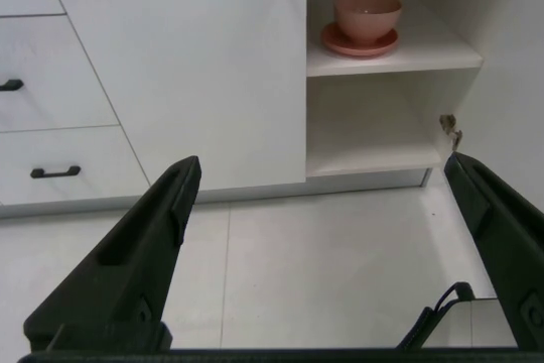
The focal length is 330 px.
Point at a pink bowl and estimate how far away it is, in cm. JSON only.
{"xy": [367, 18], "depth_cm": 65.6}
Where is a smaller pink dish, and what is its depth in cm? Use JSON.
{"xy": [337, 41], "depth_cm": 70.1}
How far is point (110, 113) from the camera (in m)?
0.652
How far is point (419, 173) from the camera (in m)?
0.939
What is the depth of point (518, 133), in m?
0.621
